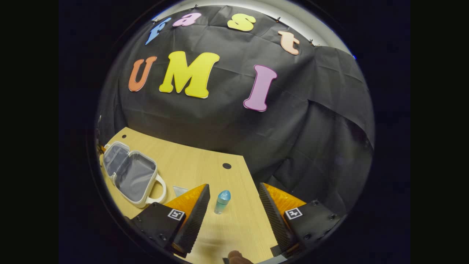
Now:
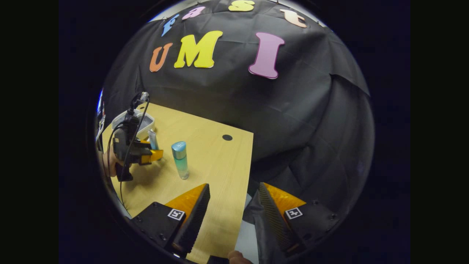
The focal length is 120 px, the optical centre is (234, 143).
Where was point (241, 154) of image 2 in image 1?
[246, 180]
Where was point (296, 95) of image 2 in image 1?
[279, 121]
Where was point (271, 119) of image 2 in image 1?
[258, 143]
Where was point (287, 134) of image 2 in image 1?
[270, 153]
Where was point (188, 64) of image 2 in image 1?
[177, 90]
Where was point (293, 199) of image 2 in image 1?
on the gripper
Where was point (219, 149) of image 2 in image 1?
[228, 180]
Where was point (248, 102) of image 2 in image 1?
[239, 131]
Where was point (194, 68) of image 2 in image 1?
[184, 96]
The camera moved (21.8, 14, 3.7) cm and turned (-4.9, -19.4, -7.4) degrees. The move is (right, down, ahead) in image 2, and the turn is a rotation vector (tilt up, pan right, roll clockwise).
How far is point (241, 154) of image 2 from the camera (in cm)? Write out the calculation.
Match in image 1: (246, 180)
Lens distortion: too large to triangulate
Estimated depth ≈ 56.1 cm
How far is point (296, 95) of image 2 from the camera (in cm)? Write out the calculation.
Match in image 1: (279, 121)
Lens distortion: too large to triangulate
Estimated depth ≈ 57.9 cm
